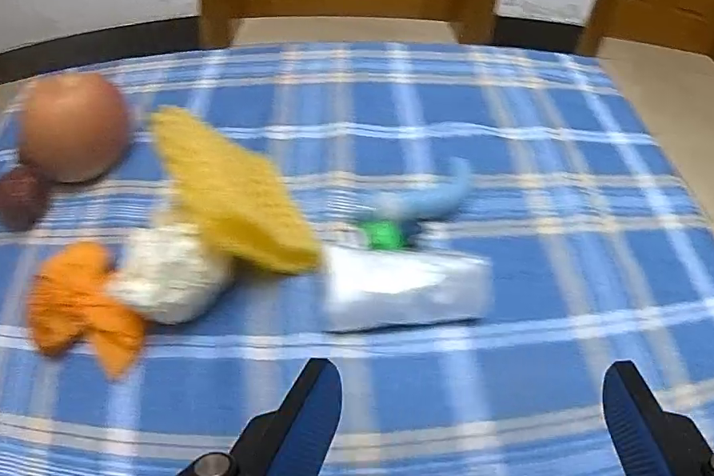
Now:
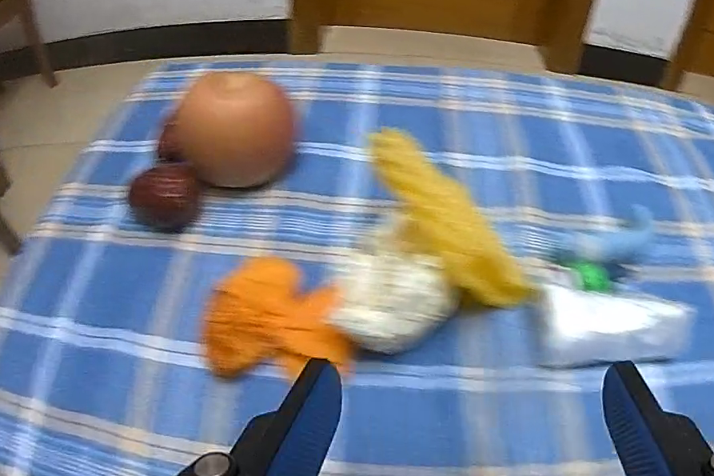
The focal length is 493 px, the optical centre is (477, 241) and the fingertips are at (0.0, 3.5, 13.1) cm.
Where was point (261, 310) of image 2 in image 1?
[71, 291]
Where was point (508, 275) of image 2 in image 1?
[283, 240]
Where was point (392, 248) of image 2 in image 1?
[164, 220]
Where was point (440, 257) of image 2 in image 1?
[195, 224]
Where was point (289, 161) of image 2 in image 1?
[123, 151]
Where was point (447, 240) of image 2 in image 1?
[198, 207]
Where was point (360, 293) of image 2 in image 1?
[137, 266]
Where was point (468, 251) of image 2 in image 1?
[214, 215]
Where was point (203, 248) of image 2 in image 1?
[45, 241]
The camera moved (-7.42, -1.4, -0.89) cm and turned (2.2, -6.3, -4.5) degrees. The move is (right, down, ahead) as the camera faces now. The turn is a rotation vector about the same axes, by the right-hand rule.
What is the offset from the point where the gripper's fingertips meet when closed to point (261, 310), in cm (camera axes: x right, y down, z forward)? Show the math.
Match in image 1: (71, 291)
Lens distortion: too large to triangulate
Depth ≈ 19.2 cm
Right of the camera ≈ -9.1 cm
Down from the camera ≈ 2.9 cm
Offset = (right, down, depth) − fingertips = (-9.1, 2.9, 19.2) − (0.0, 3.5, 13.1) = (-9.1, -0.6, 6.1) cm
If I closed now, would that point be between the fingertips? no
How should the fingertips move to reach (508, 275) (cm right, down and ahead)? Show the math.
Match in image 1: (283, 240)
Lens distortion: small
With the camera's turn undone = (283, 240) rotated by (-2.2, 6.3, 4.5) degrees = (343, 246)
Disparity in x = 343 − 508 = -165 px
Pixels from centre = 343 − 477 = -134 px
Depth = (focal length × move right − pixels from centre × move ahead) ÷ disparity = (493 × (-7.42) − (-134) × (-0.89)) ÷ (-165) = (-3658.06 − 119.26) ÷ (-165) = -3777.32 ÷ (-165) = 22.9 cm
Right of the camera = (x − centre x) × depth ÷ focal length = (508 − 477) × 22.9 ÷ 493 = 1.4 cm
Down from the camera = (y − centre y) × depth ÷ focal length = (275 − 241) × 22.9 ÷ 493 = 1.6 cm
Offset = (right, down, depth) − fingertips = (1.4, 1.6, 22.9) − (0.0, 3.5, 13.1) = (1.4, -1.9, 9.8) cm
If I closed now, would that point be between the fingertips? no
